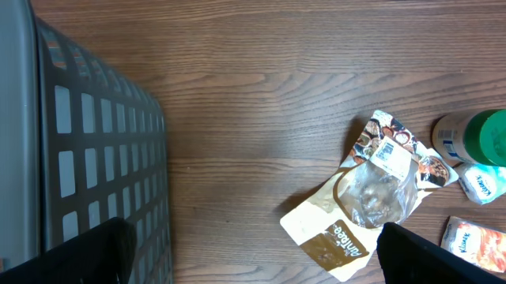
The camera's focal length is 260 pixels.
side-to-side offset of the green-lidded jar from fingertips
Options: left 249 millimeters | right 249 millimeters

right 249 millimeters

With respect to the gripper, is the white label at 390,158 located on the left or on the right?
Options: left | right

right

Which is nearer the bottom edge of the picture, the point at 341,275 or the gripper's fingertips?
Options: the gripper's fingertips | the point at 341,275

the point at 341,275

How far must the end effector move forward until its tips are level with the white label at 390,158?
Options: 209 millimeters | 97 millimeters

209 millimeters

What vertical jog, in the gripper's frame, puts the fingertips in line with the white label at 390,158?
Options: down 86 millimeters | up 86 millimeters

down 86 millimeters

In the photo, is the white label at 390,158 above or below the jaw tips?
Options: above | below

above

